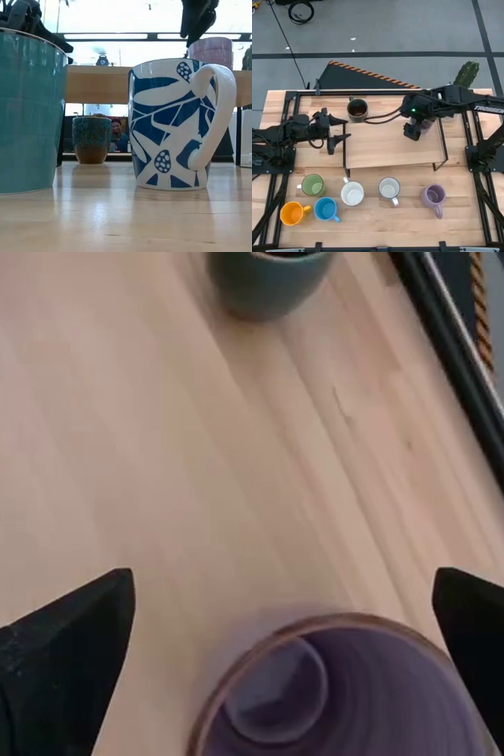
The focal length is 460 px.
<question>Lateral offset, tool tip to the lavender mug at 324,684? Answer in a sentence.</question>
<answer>Seen from the wrist camera, the lavender mug at 324,684 is offset from the fingertips by 0.026 meters right.</answer>
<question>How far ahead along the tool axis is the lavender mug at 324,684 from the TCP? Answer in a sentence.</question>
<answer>For the fingertips to be even with the lavender mug at 324,684, the arm must advance 0.080 meters.</answer>
